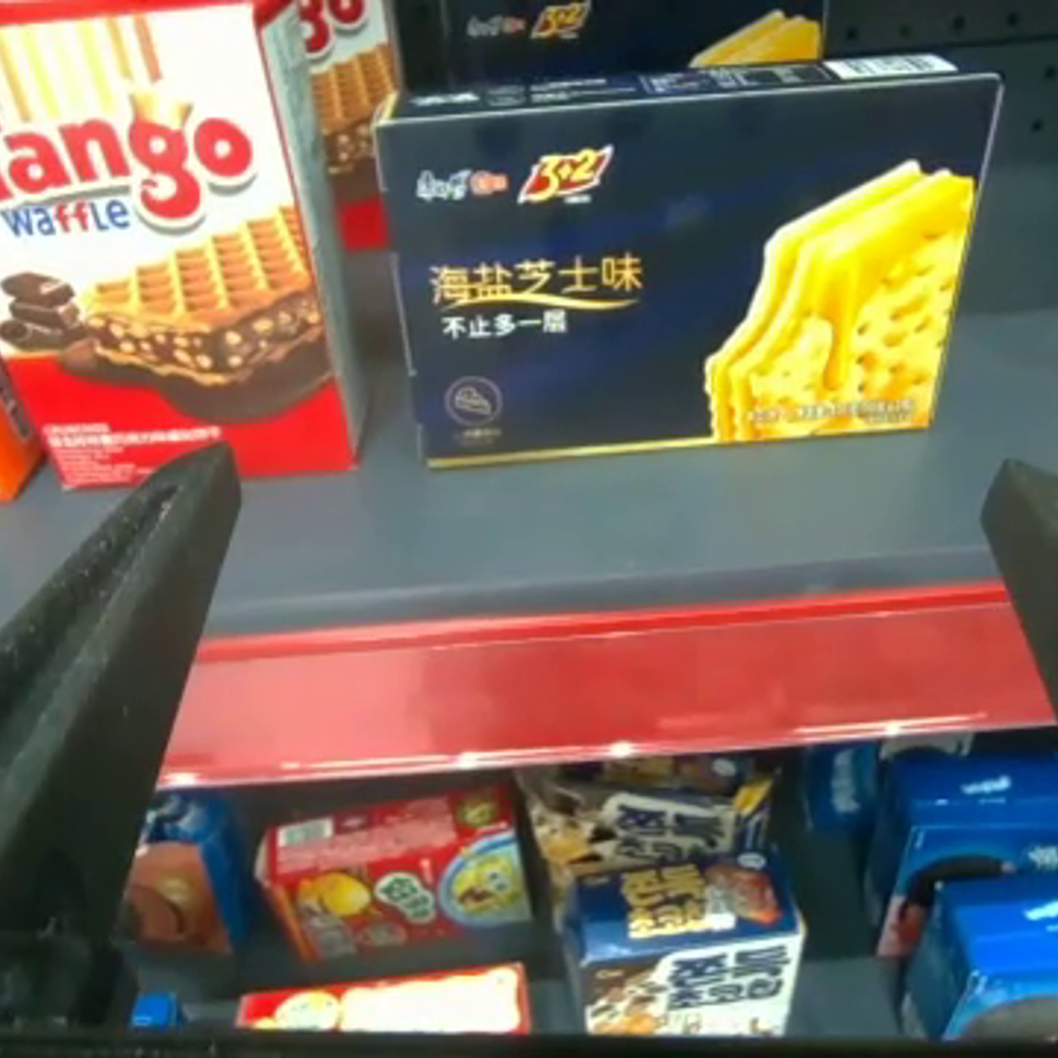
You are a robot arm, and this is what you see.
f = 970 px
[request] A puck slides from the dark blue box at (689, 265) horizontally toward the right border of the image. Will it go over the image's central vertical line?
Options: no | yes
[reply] no
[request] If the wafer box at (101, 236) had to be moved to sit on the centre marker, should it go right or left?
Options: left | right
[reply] right
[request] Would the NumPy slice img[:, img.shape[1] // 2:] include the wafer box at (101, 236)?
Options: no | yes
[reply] no
